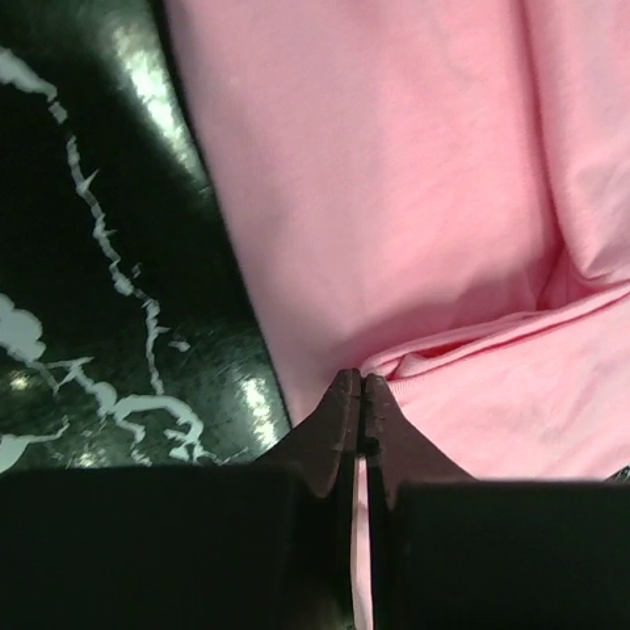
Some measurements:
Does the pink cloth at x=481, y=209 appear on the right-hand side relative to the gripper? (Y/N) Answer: Y.
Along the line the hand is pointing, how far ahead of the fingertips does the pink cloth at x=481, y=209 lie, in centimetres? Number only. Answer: 4.1
